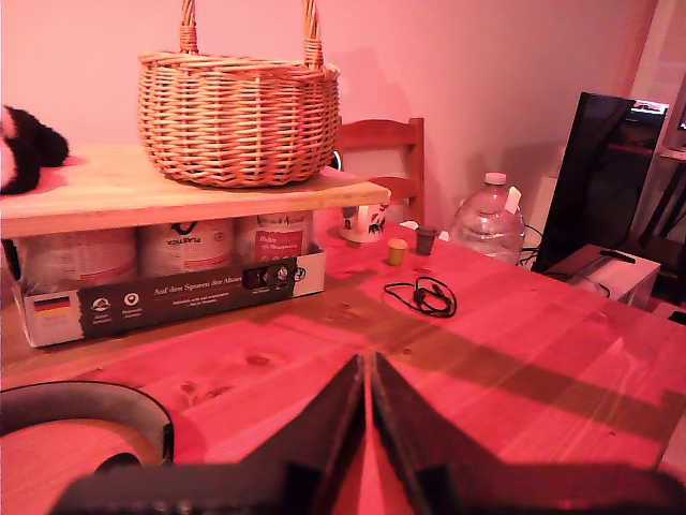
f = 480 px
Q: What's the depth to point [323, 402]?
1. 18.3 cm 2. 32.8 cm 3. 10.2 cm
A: 3.
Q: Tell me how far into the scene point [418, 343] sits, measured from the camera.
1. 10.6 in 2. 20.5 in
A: 2.
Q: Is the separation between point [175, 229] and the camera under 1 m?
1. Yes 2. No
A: 1.
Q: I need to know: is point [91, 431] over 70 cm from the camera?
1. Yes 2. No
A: 2.
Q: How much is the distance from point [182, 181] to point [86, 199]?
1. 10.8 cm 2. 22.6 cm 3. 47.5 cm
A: 1.
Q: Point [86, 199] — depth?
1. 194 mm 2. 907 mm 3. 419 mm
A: 3.
